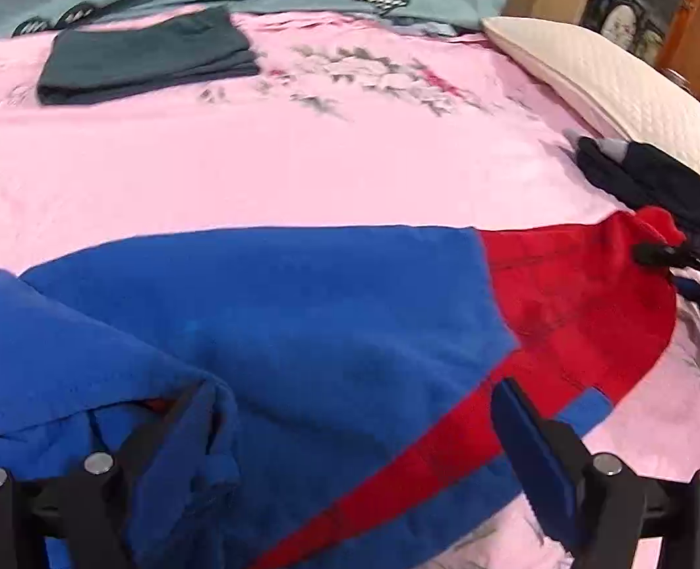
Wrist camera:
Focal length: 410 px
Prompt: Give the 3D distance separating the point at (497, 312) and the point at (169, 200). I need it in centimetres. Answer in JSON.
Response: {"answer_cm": 22.4}

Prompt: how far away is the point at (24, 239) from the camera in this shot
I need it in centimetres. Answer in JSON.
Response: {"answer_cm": 20.3}

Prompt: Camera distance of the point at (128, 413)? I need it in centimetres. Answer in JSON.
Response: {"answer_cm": 11.9}

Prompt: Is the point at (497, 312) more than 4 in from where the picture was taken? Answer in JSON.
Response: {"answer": true}

